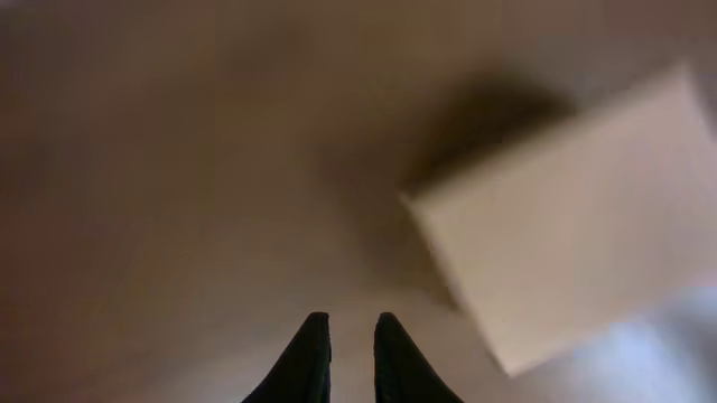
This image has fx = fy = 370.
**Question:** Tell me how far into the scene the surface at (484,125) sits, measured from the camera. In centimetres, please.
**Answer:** 35 centimetres

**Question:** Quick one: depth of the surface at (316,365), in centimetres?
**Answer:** 7 centimetres

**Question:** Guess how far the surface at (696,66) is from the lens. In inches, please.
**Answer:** 13 inches

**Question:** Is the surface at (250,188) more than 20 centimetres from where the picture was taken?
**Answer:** Yes

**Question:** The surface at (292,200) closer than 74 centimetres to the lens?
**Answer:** Yes

